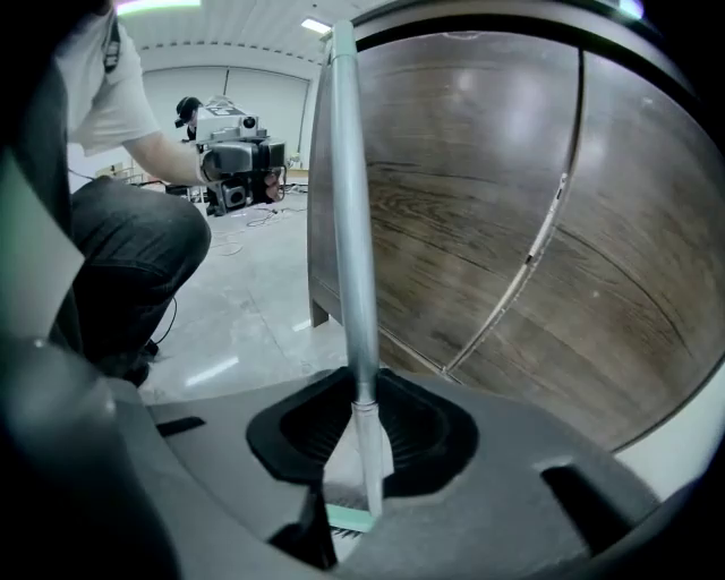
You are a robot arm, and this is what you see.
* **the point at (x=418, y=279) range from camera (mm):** 234
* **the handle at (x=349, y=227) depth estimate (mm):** 91
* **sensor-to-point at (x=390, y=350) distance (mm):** 321
